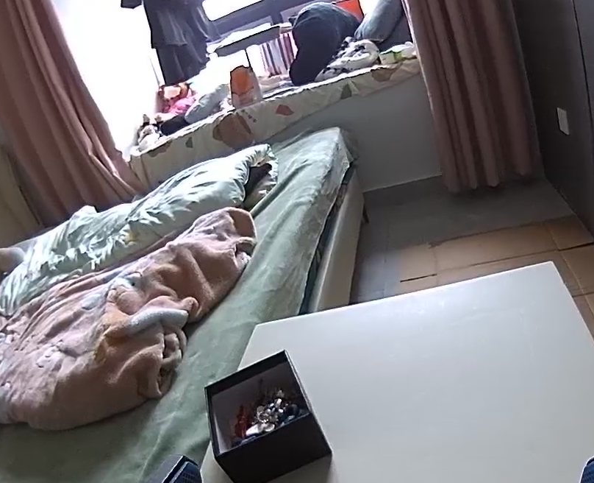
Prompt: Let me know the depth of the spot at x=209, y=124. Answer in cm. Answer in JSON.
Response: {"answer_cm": 212.7}

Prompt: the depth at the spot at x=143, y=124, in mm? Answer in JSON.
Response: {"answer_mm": 2609}

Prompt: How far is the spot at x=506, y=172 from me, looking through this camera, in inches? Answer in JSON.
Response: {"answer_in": 71.3}

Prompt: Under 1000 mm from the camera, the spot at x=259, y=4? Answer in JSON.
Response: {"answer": false}

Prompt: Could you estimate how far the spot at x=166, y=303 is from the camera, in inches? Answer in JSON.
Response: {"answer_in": 29.5}

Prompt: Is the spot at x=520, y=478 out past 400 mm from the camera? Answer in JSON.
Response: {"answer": false}

